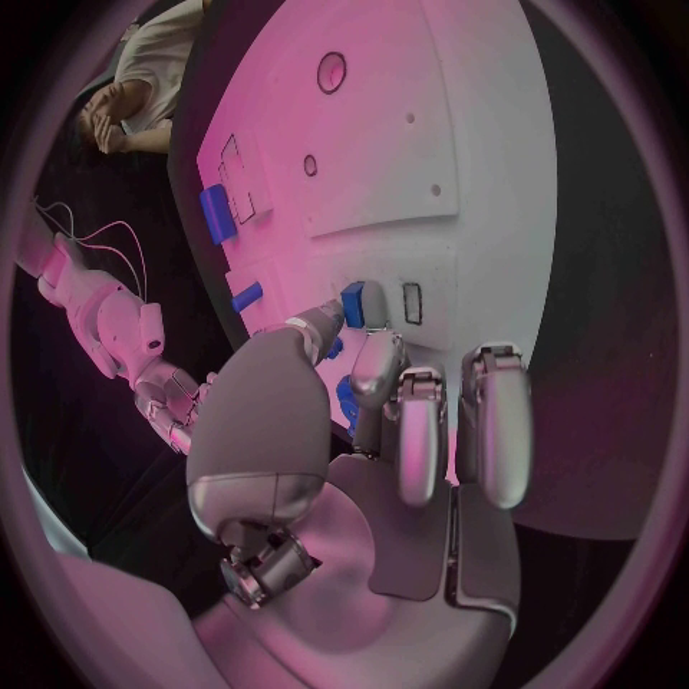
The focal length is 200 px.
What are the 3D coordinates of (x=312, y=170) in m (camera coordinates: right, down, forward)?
(-0.025, -0.096, 0.112)

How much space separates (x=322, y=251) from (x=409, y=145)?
94 millimetres

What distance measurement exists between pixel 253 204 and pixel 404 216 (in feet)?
0.438

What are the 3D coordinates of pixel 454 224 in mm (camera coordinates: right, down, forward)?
(56, -51, 87)

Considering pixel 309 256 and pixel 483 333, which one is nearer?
pixel 483 333

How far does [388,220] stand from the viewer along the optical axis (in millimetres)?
100

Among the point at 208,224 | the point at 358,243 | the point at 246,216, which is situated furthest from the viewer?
the point at 208,224

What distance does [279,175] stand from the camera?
137mm

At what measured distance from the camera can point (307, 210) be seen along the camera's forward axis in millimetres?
130

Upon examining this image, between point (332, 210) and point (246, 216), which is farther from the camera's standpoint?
point (246, 216)

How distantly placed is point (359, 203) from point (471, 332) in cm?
9.4

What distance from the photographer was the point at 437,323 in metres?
0.114

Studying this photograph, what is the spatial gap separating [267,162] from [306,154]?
0.057m

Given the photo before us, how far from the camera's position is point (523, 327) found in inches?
3.35

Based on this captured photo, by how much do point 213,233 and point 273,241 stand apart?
9.9 cm

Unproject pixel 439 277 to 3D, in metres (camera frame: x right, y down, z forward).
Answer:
(0.051, -0.031, 0.100)

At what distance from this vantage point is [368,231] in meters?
0.119

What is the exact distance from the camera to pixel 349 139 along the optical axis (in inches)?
3.48

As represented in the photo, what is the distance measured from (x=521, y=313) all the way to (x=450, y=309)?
4.3 cm

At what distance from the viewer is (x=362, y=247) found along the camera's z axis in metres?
0.126

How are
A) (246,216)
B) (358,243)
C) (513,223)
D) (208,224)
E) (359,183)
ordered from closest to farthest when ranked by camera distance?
(513,223), (359,183), (358,243), (246,216), (208,224)

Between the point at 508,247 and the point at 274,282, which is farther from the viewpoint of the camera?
the point at 274,282

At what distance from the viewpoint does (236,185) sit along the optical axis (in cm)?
15.3
